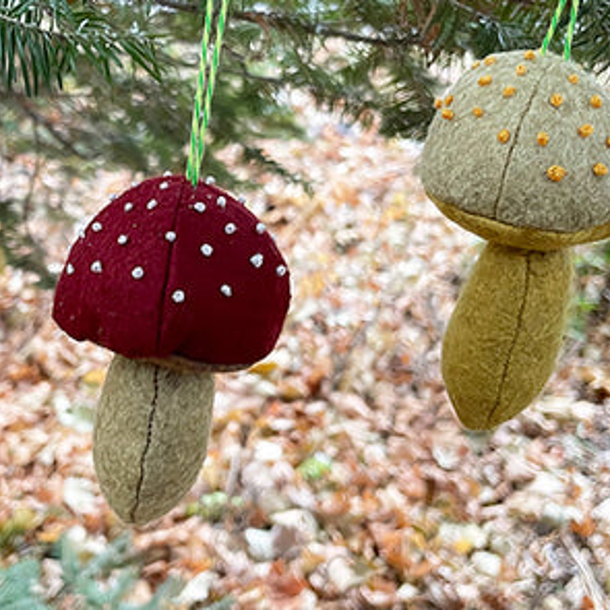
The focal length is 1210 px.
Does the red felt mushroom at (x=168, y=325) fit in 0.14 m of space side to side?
Yes.

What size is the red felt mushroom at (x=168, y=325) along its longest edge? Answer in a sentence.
The actual length of the red felt mushroom at (x=168, y=325) is close to 0.091 m.

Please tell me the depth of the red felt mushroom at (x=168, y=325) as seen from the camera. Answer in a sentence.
The red felt mushroom at (x=168, y=325) has a depth from the camera of 0.313 m.

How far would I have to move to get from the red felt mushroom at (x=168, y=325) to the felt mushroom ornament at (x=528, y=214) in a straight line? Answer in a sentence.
A string stretched from the red felt mushroom at (x=168, y=325) to the felt mushroom ornament at (x=528, y=214) would measure 0.102 m.

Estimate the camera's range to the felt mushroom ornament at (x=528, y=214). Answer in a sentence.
The camera sees the felt mushroom ornament at (x=528, y=214) at a depth of 0.324 m.

